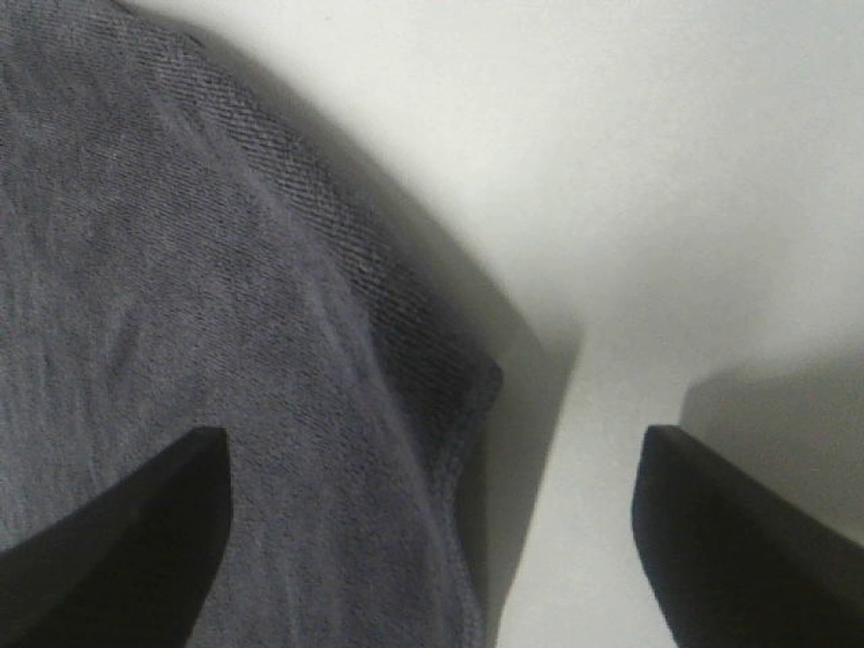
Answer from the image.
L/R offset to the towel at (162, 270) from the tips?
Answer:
left 3.3 in
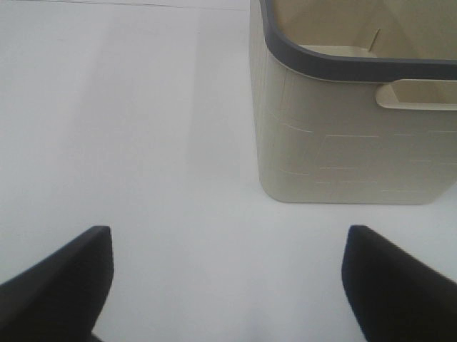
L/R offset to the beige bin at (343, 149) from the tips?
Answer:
right 4.3 in
